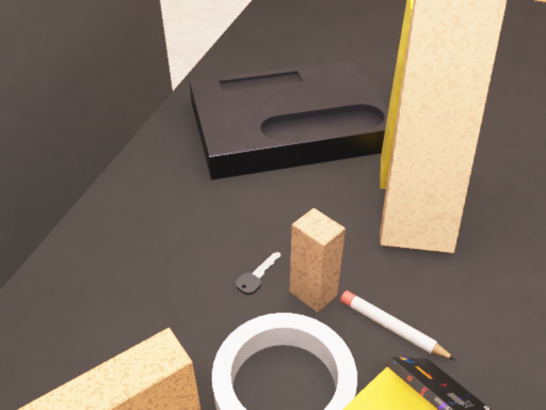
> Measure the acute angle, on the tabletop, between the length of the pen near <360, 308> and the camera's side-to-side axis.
~37°
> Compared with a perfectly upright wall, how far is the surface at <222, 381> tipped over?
~90°
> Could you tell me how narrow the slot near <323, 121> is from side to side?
~4.5 centimeters
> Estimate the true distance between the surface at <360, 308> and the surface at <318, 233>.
~8.4 centimeters
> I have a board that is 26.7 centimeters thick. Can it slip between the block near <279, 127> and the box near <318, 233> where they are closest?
no
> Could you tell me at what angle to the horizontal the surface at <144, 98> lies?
~90°
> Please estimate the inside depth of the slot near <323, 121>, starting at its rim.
~0.9 centimeters
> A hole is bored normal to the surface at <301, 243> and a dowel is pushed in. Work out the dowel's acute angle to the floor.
~0°
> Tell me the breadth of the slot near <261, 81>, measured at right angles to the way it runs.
~2.4 centimeters
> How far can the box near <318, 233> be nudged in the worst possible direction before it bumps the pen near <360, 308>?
~0.6 centimeters
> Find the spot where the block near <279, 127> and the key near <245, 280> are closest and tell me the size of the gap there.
~11.5 centimeters
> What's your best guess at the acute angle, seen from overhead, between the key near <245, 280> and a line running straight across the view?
~51°
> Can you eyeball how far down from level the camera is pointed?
~43°
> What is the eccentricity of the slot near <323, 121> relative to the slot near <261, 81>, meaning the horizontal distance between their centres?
~10.6 centimeters
